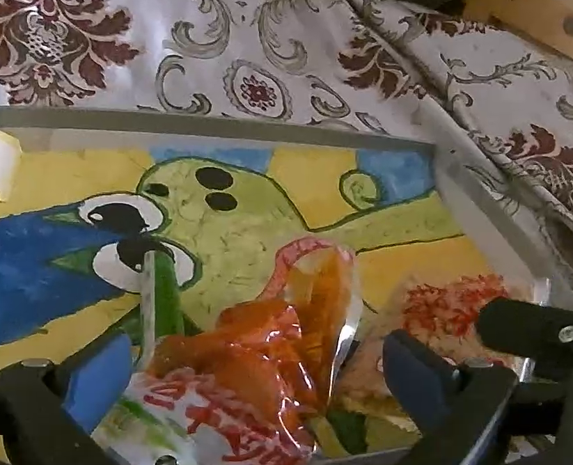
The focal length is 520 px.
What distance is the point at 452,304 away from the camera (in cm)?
25.1

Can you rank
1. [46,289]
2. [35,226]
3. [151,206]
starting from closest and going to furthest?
[46,289] → [35,226] → [151,206]

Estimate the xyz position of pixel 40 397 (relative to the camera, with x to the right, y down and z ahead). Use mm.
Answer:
(-42, 29, 81)

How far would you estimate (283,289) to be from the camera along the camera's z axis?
0.22 meters

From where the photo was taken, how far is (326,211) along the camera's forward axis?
1.171 ft

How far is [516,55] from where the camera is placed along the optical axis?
1.737 feet

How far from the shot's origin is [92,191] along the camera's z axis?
309 millimetres

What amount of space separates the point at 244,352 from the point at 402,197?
24.8cm

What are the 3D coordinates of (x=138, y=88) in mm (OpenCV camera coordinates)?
(-125, -122, 418)

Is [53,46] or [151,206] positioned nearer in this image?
[151,206]

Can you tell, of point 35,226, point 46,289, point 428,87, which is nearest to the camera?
point 46,289

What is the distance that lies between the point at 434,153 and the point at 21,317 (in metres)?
0.34

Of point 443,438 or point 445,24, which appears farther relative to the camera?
point 445,24

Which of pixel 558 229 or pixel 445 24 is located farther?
pixel 445 24

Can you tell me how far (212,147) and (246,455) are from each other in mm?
255

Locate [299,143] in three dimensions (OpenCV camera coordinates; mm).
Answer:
(10, -67, 391)

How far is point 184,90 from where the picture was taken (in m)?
0.44

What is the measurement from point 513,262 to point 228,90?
0.28 m

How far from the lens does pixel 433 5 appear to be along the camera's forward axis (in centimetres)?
67.9

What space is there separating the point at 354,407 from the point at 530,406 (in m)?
0.11

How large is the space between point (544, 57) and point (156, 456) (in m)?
0.57

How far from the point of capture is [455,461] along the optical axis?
67 millimetres

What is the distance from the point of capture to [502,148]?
46.7 cm
